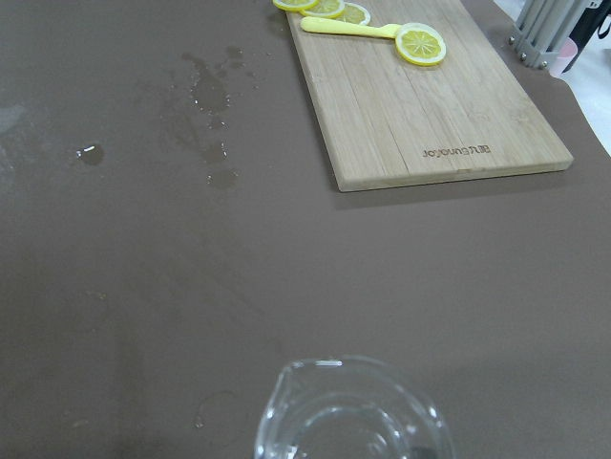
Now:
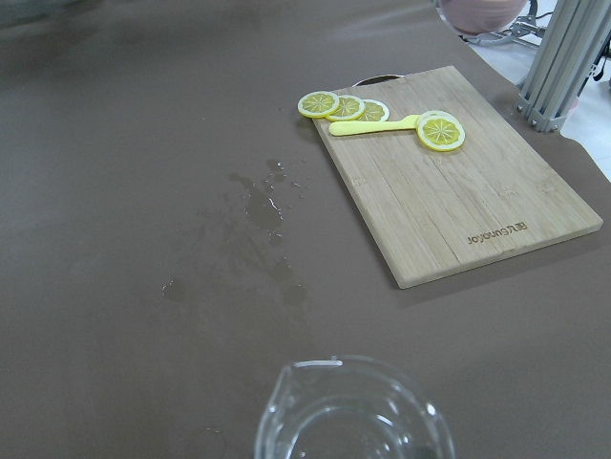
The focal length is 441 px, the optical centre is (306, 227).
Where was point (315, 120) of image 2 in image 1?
[288, 13]
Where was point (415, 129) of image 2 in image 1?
[394, 39]
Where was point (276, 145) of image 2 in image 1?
[241, 34]
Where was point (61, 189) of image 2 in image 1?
out of view
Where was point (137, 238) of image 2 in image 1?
[64, 98]
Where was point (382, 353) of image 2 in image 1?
[304, 249]
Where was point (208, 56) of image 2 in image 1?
out of view
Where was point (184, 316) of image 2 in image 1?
[95, 181]
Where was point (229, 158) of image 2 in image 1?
[186, 37]
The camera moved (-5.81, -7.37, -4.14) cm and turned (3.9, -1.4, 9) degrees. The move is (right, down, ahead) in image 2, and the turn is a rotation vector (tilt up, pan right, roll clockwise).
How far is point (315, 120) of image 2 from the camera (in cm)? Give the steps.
In image 1: (288, 13)
Lens distortion: small
Without the rotation = (288, 13) rotated by (-3.9, 1.4, -9) degrees = (269, 54)
Shift in y = 54 - 120 = -66 px
Pixels from centre = 54 - 227 = -173 px
Depth = (focal length · move down - pixels from centre · move ahead) / shift = (441 · (-7.37) - (-173) · (-4.14)) / (-66) = (-3250.17 - 716.22) / (-66) = -3966.39 / (-66) = 60.1 cm
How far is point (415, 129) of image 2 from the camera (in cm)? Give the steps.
In image 1: (394, 39)
Lens distortion: small
Without the rotation = (394, 39) rotated by (-3.9, 1.4, -9) degrees = (375, 61)
Shift in y = 61 - 129 = -68 px
Pixels from centre = 61 - 227 = -166 px
Depth = (focal length · move down - pixels from centre · move ahead) / shift = (441 · (-7.37) - (-166) · (-4.14)) / (-68) = (-3250.17 - 687.24) / (-68) = -3937.41 / (-68) = 57.9 cm
